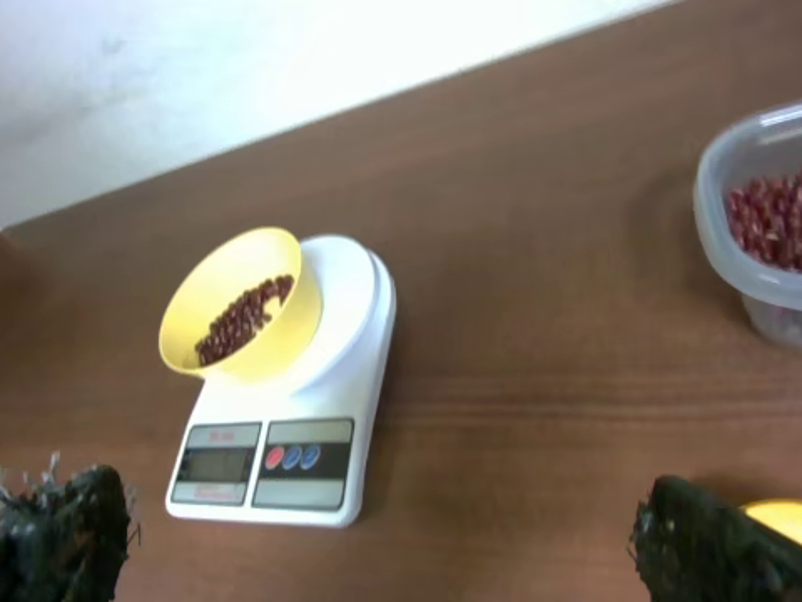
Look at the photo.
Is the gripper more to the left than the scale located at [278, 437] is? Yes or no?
no

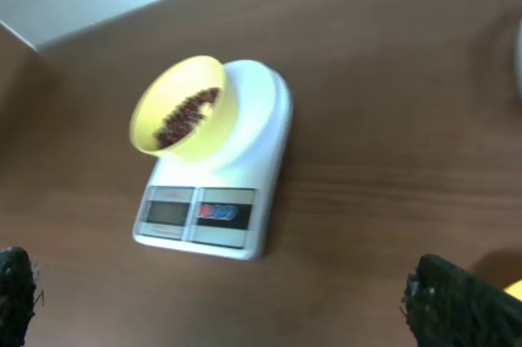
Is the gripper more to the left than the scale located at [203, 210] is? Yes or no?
no

